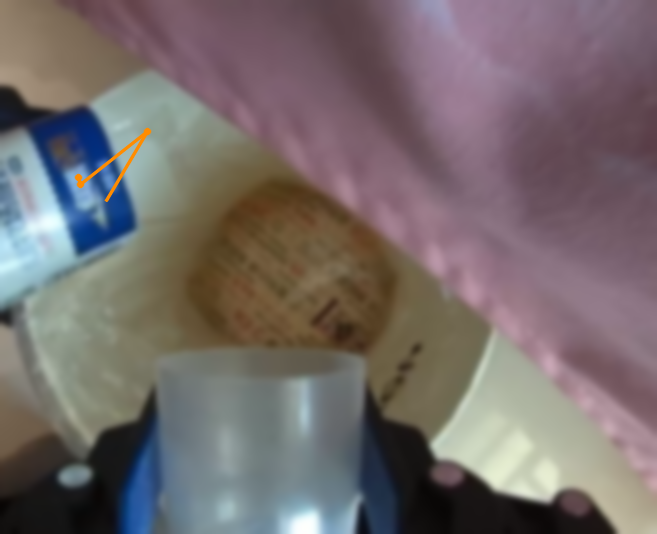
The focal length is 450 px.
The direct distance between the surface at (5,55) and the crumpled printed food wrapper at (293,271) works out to 58.9 centimeters.
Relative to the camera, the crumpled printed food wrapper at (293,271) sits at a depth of 41.1 centimeters.
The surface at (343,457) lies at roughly 8.3 centimeters from the camera.
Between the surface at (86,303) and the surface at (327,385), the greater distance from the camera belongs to the surface at (86,303).
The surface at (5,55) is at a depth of 51.6 centimeters.
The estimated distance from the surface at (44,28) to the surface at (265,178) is 48.5 centimeters.
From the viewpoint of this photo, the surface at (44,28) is 51.4 centimeters away.
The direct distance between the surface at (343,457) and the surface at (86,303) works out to 20.3 centimeters.
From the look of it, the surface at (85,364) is 21.2 centimeters from the camera.
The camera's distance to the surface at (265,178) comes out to 39.0 centimeters.
